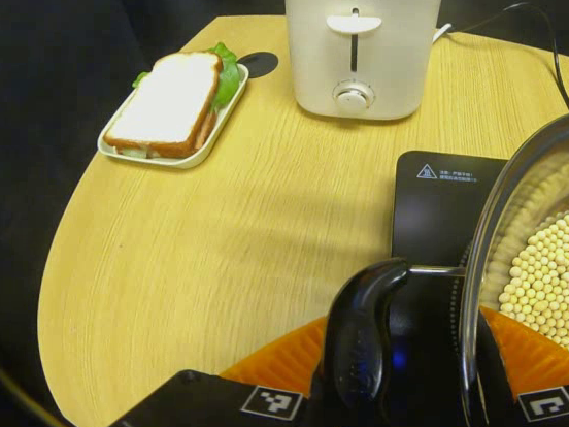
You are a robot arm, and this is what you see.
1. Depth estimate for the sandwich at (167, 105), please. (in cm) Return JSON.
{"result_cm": 28.5}
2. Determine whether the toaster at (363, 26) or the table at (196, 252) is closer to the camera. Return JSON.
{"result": "toaster"}
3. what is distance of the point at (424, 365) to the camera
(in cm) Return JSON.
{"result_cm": 13.9}
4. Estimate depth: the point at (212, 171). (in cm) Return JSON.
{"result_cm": 29.3}
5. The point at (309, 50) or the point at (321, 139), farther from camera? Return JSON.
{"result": "point at (321, 139)"}
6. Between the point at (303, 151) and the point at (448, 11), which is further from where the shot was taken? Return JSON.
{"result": "point at (448, 11)"}
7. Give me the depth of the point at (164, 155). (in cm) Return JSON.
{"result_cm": 28.7}
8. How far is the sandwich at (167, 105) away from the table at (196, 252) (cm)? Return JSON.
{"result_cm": 14.9}
